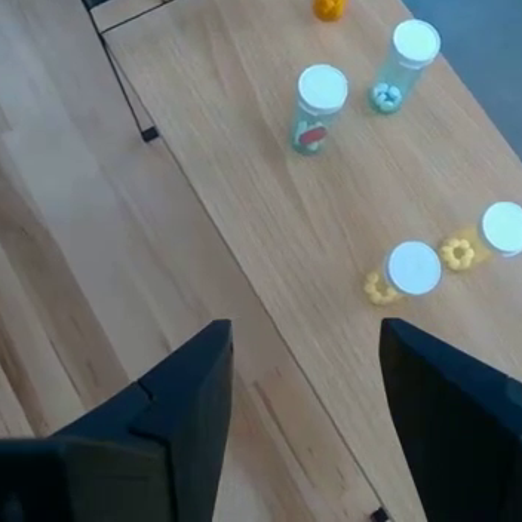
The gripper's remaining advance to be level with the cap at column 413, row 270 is 4.7 in.
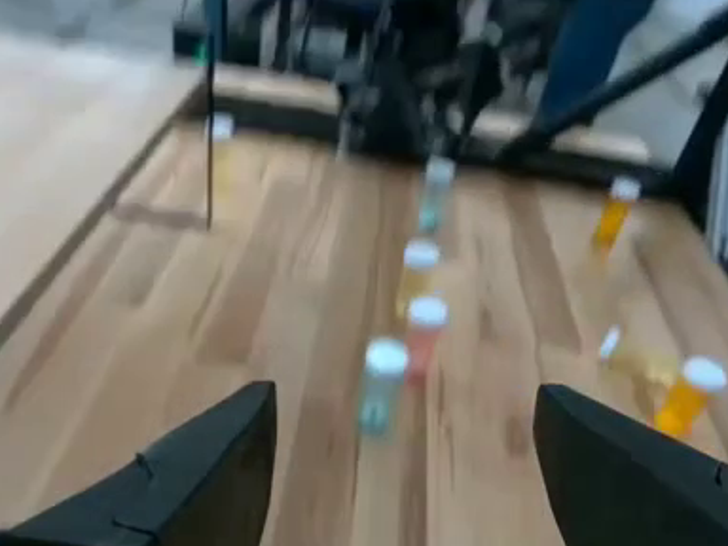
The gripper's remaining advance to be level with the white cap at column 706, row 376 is 10.8 in.
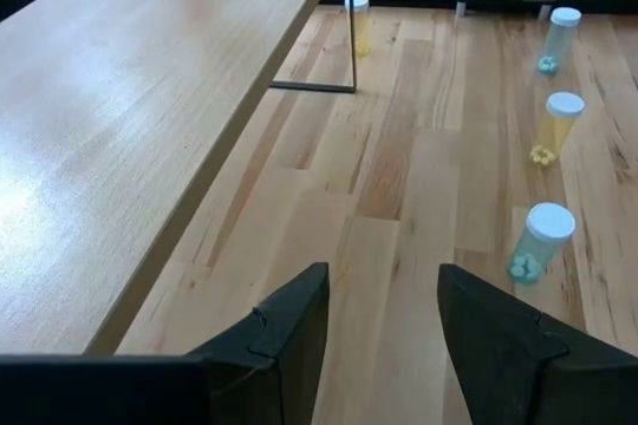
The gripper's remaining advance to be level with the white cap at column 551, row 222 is 4.7 in.
